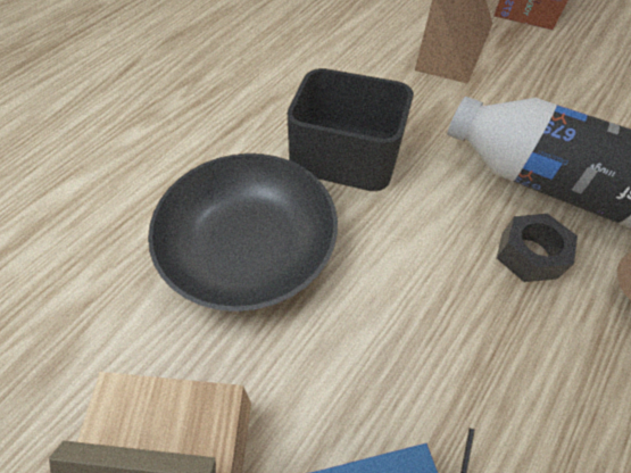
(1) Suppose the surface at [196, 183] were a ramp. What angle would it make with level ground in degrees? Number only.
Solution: 53
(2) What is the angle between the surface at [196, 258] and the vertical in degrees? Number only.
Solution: 70
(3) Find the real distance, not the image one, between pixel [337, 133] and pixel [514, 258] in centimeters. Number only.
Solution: 14.0
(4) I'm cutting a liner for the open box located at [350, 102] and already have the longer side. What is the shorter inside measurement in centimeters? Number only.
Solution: 5.8
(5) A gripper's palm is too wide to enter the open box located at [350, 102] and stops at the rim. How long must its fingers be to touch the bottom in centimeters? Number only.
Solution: 4.8
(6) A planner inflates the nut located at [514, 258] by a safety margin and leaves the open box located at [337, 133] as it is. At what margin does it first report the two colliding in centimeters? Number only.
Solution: 8.5
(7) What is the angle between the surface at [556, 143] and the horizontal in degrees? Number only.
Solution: 41
